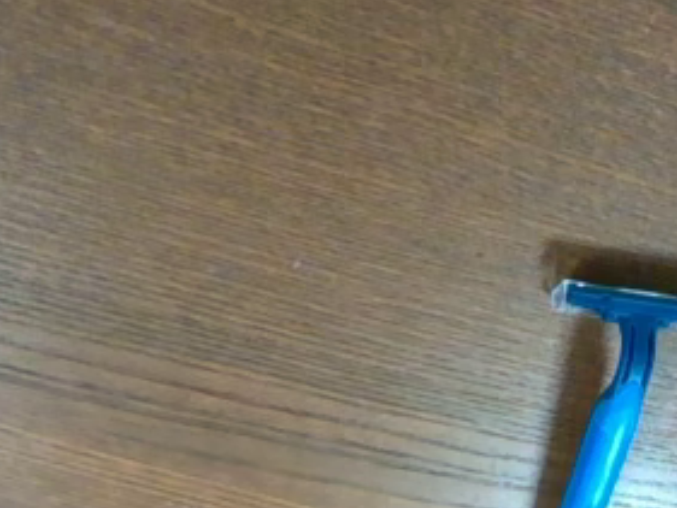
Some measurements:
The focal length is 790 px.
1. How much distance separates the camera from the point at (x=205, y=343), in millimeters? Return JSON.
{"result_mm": 221}
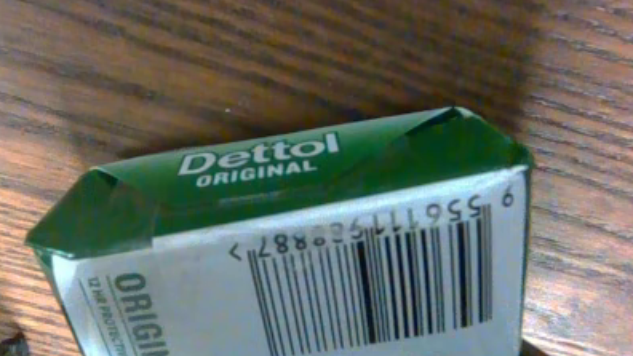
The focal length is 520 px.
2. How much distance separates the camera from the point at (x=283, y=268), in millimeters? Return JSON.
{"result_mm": 54}
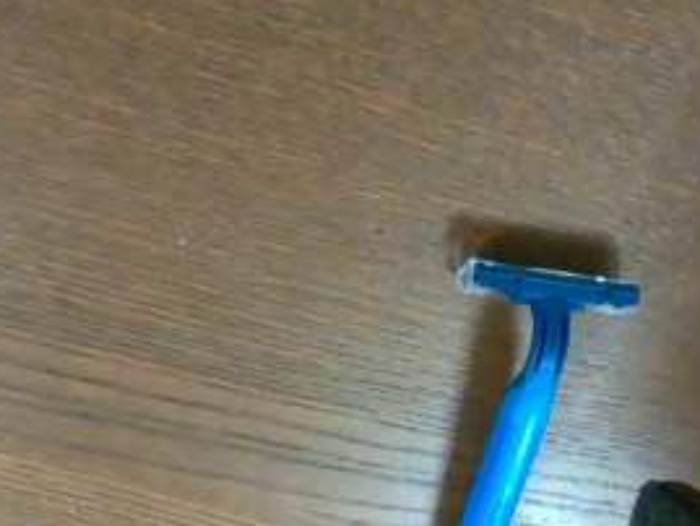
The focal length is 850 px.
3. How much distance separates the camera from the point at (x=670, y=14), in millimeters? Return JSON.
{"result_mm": 203}
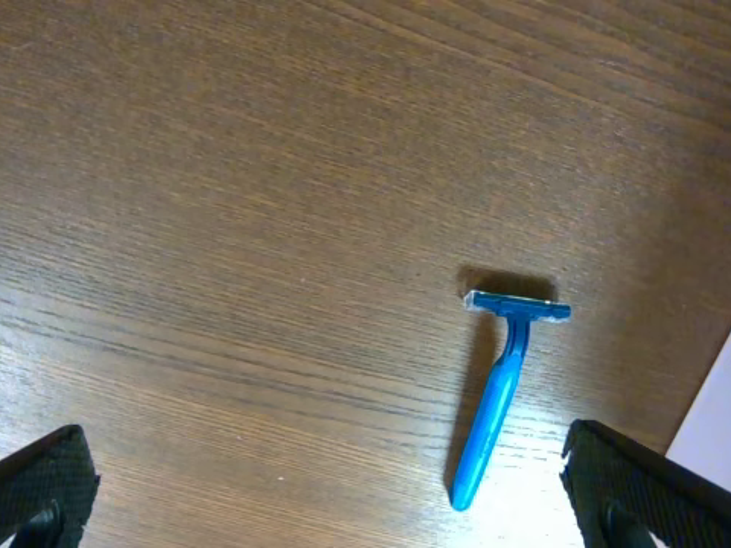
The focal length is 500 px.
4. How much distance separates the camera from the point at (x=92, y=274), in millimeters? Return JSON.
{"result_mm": 207}
